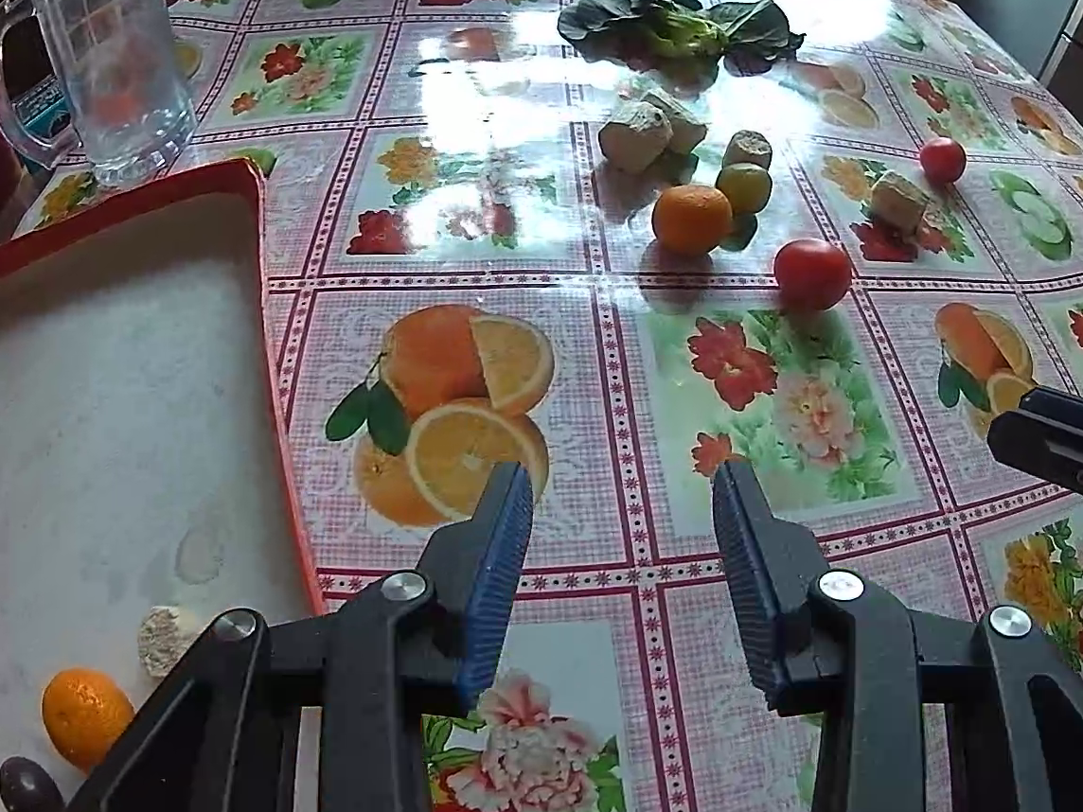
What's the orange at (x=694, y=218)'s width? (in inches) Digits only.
1.4
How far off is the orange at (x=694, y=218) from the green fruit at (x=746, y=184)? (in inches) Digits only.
1.9
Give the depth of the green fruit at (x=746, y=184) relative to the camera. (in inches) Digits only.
10.7
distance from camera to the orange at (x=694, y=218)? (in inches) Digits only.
9.5
